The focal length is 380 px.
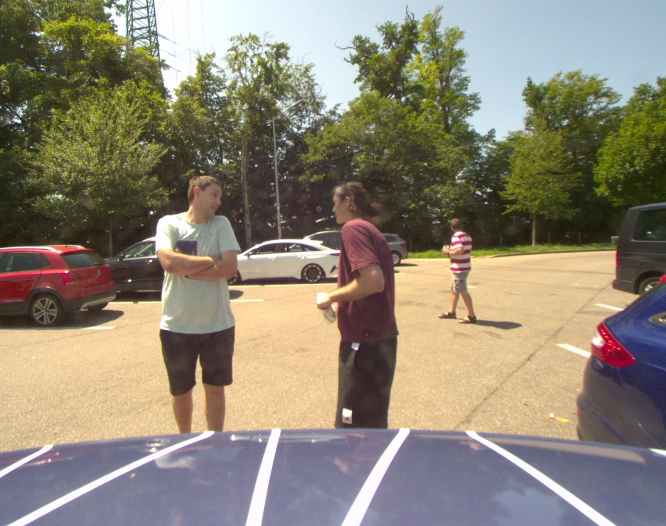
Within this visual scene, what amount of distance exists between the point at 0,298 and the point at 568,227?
43.8 meters

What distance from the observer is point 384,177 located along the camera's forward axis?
3245 centimetres

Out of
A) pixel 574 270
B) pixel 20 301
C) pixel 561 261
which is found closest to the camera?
pixel 20 301

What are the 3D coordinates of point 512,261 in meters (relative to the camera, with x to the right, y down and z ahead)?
(8.57, -0.13, 20.32)

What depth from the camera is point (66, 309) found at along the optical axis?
6191 mm

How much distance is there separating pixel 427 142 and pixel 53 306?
2868 centimetres

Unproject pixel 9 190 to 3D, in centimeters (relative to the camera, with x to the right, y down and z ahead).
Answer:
(-1801, -397, 1840)

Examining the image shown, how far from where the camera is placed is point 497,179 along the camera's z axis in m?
36.1

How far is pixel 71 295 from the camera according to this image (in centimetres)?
630

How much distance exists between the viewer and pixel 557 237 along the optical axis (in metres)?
39.8

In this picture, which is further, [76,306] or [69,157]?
[69,157]

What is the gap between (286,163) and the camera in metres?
26.6

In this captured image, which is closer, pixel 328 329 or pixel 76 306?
pixel 328 329

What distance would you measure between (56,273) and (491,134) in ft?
138

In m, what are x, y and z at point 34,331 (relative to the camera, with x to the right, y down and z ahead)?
(-5.33, 1.23, 6.11)

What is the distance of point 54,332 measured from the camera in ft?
20.3

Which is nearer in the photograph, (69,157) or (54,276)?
(54,276)

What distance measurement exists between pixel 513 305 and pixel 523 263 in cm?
1136

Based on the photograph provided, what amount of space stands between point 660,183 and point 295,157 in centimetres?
2384

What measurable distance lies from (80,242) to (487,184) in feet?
108

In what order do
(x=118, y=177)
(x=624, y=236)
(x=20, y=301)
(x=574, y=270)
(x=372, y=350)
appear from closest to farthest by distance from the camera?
(x=372, y=350) < (x=20, y=301) < (x=624, y=236) < (x=118, y=177) < (x=574, y=270)

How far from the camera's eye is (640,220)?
7663 millimetres

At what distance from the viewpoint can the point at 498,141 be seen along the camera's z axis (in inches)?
1789
